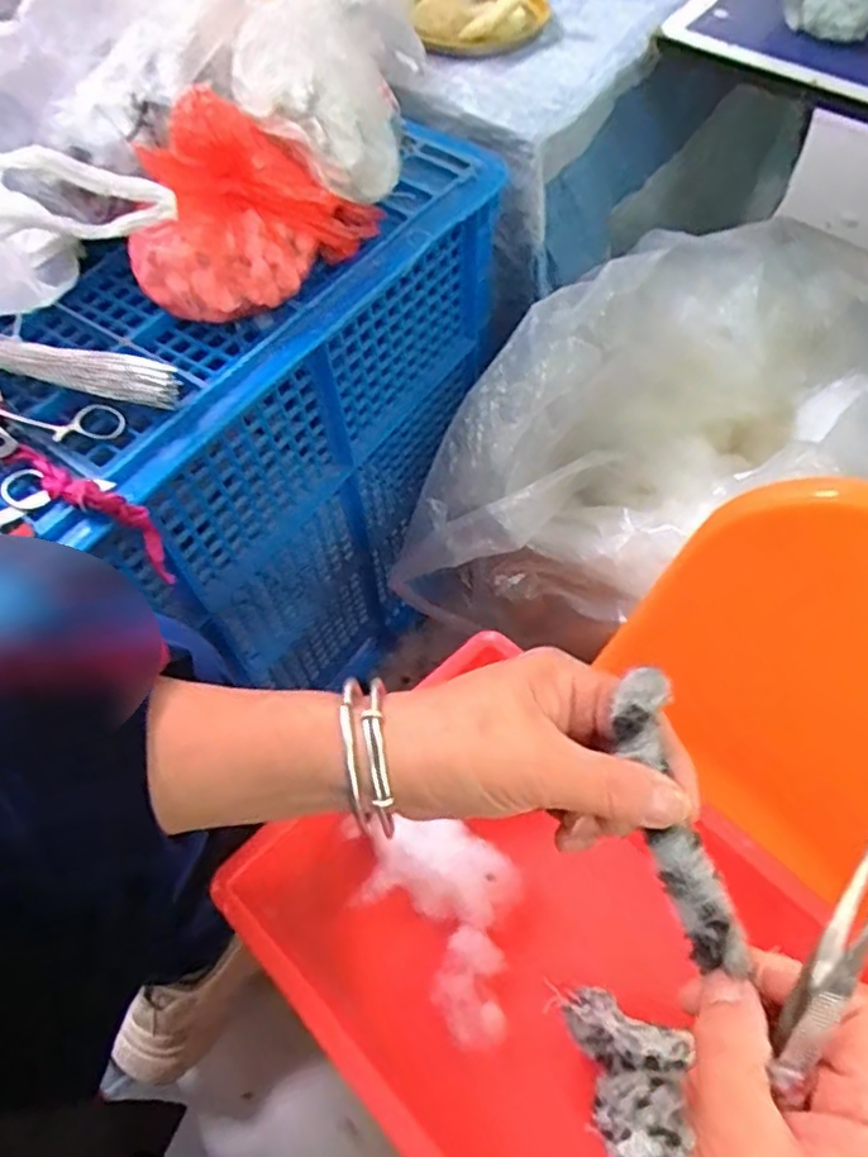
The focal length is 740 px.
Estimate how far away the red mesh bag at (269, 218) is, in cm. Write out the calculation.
Edge pixels: (171, 111), (355, 255)
Actual size ≈ 15.5 cm
Apparent size = √((355 - 171)² + (255 - 111)²) = 234 px
Depth = focal length · actual size / apparent size = 740 · 15.5 / 234 = 49.0 cm
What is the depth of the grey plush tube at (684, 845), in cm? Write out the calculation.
Edge pixels: (629, 671), (723, 974)
Actual size ≈ 11.8 cm
Apparent size = √((723 - 629)² + (974 - 671)²) = 317 px
Depth = focal length · actual size / apparent size = 740 · 11.8 / 317 = 27.5 cm
